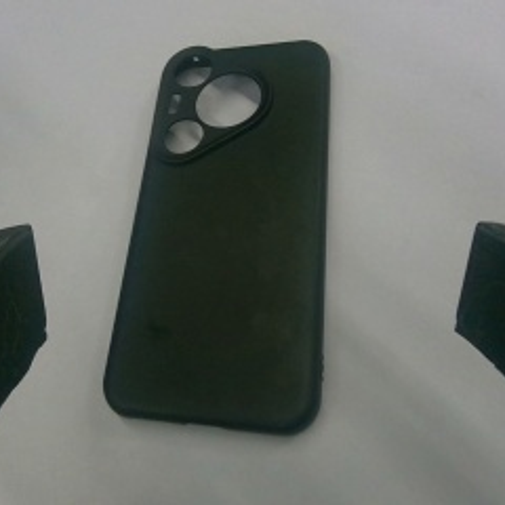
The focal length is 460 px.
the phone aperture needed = 77mm.
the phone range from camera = 176mm.
